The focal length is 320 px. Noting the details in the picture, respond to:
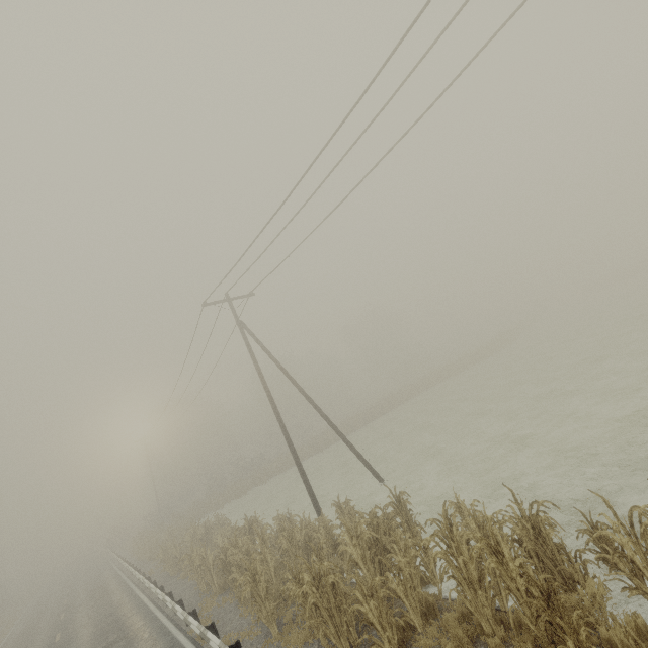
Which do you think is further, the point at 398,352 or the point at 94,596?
the point at 398,352

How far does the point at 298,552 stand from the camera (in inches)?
429

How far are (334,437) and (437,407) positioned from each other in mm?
15357

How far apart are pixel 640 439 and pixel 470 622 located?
8498 millimetres

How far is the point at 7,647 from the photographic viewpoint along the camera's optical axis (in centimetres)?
2097

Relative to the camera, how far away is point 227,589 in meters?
12.9

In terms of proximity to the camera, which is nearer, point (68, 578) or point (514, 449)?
point (514, 449)

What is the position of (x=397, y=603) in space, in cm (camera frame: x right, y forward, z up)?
(169, 746, -644)

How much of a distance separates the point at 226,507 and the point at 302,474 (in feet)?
85.5

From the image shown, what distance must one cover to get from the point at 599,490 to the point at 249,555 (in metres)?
11.2

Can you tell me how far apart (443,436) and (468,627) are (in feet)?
53.8

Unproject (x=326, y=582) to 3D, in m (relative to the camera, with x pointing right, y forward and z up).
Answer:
(0.05, 6.88, -5.49)

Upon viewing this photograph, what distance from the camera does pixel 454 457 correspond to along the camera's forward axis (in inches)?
652

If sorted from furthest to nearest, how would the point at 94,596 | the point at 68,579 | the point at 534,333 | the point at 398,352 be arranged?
1. the point at 398,352
2. the point at 534,333
3. the point at 68,579
4. the point at 94,596

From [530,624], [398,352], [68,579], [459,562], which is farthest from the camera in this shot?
[398,352]

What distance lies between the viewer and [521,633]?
17.5 ft

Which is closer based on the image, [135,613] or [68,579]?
[135,613]

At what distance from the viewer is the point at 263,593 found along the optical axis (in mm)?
8727

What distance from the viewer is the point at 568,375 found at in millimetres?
20422
